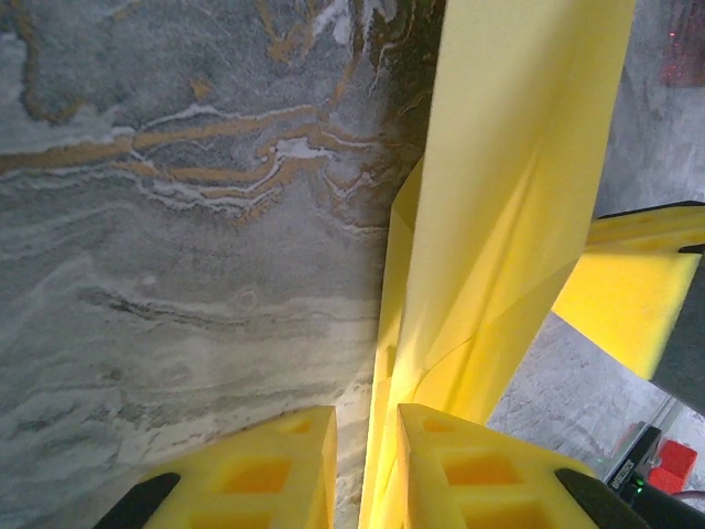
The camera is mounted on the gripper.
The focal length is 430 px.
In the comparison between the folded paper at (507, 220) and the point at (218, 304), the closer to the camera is the point at (218, 304).
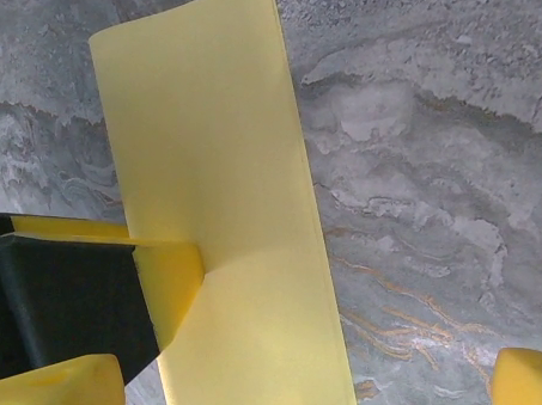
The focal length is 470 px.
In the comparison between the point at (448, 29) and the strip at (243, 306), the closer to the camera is the point at (448, 29).
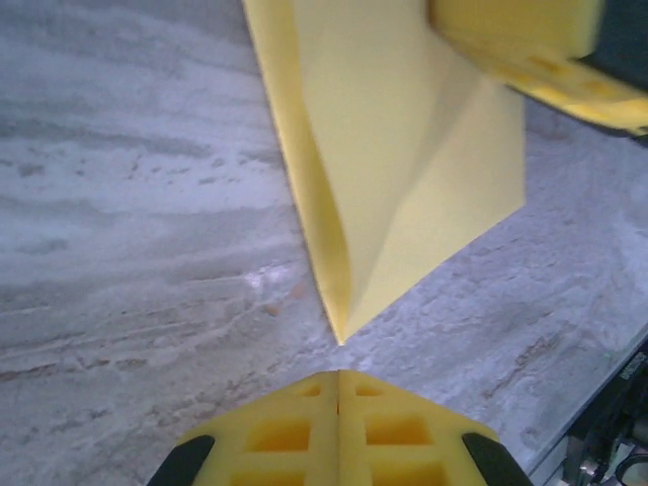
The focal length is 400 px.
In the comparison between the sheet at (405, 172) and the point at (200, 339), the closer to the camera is the point at (200, 339).
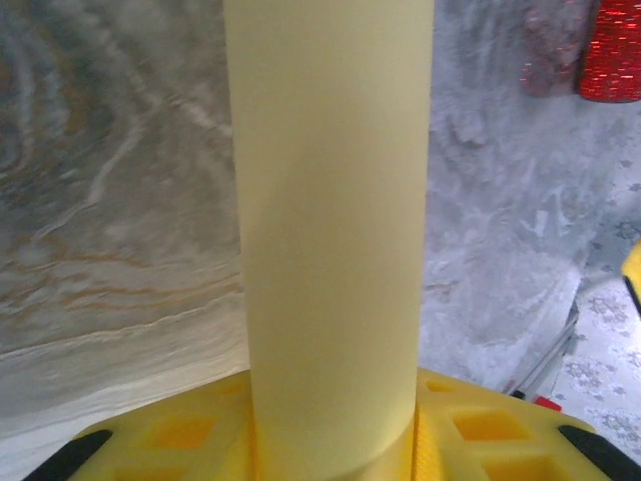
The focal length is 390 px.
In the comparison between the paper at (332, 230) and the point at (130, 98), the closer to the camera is the paper at (332, 230).
